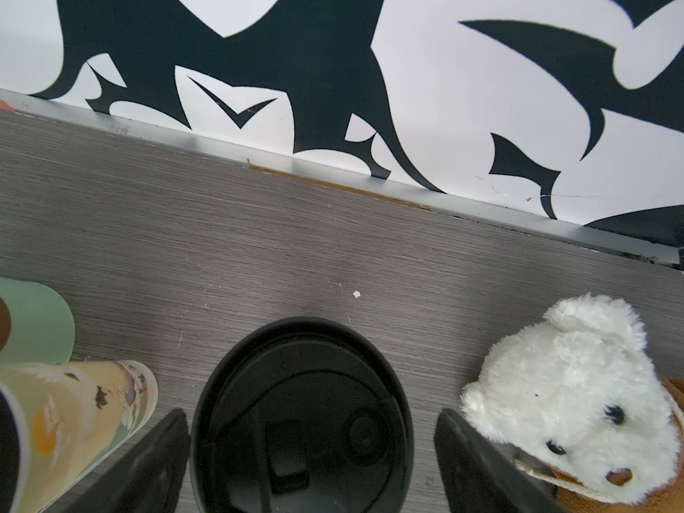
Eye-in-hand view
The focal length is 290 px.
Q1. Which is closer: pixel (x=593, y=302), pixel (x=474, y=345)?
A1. pixel (x=593, y=302)

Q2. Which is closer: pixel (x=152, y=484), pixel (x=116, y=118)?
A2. pixel (x=152, y=484)

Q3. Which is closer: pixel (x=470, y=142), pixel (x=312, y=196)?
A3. pixel (x=470, y=142)

